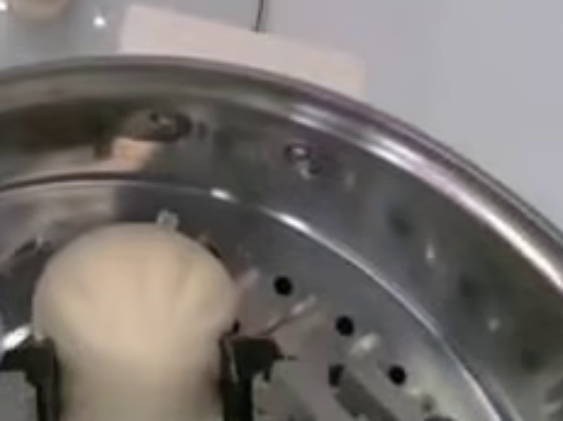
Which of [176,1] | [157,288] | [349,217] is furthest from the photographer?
[176,1]

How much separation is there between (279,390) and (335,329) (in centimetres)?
9.2

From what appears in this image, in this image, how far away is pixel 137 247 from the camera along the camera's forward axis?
0.228m

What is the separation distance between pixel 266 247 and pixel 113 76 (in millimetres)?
77

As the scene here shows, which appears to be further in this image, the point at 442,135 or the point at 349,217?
the point at 442,135

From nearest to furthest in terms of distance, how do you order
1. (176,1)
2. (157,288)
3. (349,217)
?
1. (157,288)
2. (349,217)
3. (176,1)

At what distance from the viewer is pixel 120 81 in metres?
0.252

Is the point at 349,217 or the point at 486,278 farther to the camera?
the point at 349,217

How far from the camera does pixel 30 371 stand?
194 mm

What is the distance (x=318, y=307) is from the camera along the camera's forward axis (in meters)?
0.274

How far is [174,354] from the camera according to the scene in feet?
0.698

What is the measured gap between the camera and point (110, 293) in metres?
0.219

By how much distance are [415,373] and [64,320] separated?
0.118m

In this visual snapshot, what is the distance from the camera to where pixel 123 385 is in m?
0.207

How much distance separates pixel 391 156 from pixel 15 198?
0.388ft

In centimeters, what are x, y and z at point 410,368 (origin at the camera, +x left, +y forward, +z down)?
(-3.9, 27.4, 5.0)

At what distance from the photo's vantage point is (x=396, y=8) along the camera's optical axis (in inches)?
20.99

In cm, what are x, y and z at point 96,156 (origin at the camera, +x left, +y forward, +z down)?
(6.1, 26.1, -1.8)

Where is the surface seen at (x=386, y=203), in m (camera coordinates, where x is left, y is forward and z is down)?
(-0.028, 0.238, -0.002)

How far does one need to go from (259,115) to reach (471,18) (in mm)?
346

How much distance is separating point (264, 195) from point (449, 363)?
3.09 inches

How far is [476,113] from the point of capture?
20.57 inches
